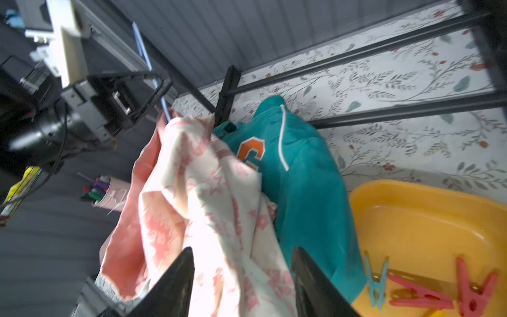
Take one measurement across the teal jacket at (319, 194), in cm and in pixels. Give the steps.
Physical size ≈ 8.6 cm
Edge pixels: (275, 219), (344, 181)
Size in the image = √((344 − 275)² + (219 − 181)²) = 79 px
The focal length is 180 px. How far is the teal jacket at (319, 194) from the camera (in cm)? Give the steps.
Depth = focal length × physical size / size in the image = 180 × 8.6 / 79 = 19.6 cm
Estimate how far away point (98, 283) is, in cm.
55.3
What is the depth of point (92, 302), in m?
0.529
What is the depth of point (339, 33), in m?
0.484
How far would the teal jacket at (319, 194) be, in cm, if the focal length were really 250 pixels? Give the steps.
Depth = focal length × physical size / size in the image = 250 × 8.6 / 79 = 27.2 cm
